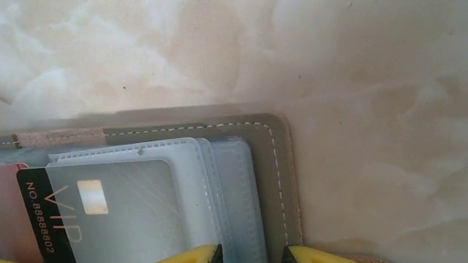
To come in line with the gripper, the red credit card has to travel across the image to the right.
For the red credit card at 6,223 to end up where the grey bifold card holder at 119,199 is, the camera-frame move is 52 mm right, 13 mm up and 22 mm back.
